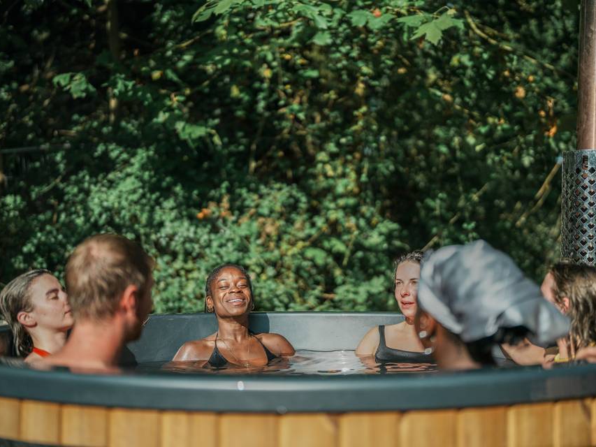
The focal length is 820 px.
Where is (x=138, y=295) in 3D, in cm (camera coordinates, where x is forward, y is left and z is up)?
(242, 47, -21)

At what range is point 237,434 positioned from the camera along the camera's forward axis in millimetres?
2117

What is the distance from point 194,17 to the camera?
17.8 ft

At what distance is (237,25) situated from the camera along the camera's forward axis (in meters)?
7.21

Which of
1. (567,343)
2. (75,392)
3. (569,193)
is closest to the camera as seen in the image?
(75,392)

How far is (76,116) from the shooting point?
8.14 m

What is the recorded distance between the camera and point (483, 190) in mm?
8368

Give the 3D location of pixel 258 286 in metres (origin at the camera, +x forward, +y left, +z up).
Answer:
(7.55, 0.36, -0.58)

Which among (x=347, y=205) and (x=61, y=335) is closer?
(x=61, y=335)

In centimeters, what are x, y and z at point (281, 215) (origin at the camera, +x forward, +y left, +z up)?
(800, 16, 8)

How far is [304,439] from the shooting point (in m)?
2.10

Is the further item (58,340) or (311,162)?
(311,162)

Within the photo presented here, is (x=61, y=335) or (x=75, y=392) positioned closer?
(x=75, y=392)

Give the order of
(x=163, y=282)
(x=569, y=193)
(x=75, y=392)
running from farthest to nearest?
1. (x=163, y=282)
2. (x=569, y=193)
3. (x=75, y=392)

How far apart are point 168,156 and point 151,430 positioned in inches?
233

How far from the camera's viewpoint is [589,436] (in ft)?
7.47

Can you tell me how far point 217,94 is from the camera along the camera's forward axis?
8.23 metres

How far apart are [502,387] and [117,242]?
1172 mm

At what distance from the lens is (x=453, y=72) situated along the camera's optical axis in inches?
307

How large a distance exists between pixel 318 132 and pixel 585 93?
4.63m

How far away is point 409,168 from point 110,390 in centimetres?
656

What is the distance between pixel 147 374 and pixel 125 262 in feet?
1.26

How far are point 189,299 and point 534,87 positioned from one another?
3.70 metres
